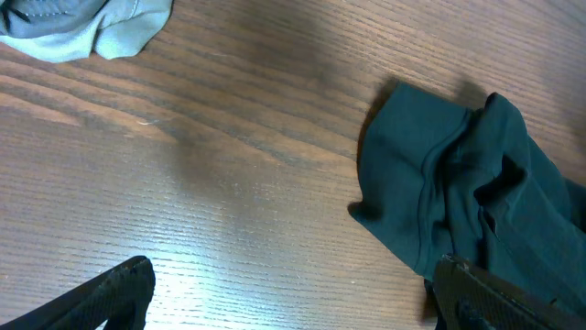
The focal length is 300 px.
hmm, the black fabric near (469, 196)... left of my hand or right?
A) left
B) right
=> B) right
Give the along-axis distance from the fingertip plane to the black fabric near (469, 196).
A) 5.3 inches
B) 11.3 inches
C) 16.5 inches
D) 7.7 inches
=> A) 5.3 inches
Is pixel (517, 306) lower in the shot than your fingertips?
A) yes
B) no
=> A) yes
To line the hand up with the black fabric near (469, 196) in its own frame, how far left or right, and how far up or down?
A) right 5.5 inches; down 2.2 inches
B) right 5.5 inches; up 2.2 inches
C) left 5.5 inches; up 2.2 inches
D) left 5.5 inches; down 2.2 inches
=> A) right 5.5 inches; down 2.2 inches
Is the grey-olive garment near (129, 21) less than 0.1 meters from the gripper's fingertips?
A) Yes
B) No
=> B) No
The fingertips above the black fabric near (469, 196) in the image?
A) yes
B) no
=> B) no
